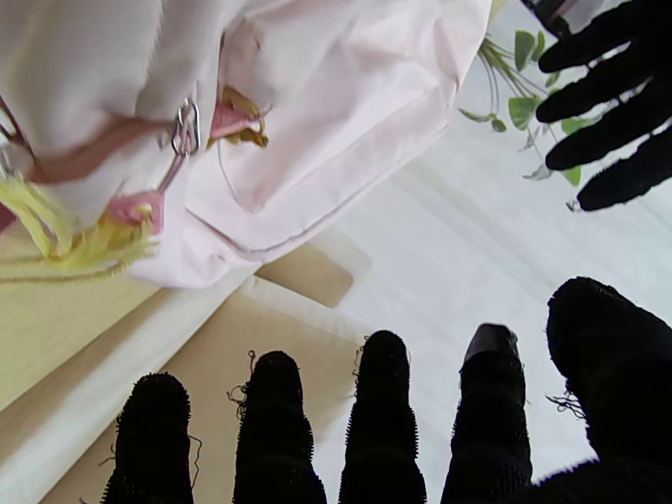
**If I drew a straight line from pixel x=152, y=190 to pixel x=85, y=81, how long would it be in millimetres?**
About 54 mm

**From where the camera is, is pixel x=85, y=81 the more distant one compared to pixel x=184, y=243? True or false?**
False

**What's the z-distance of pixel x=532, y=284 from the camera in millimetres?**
About 703 mm

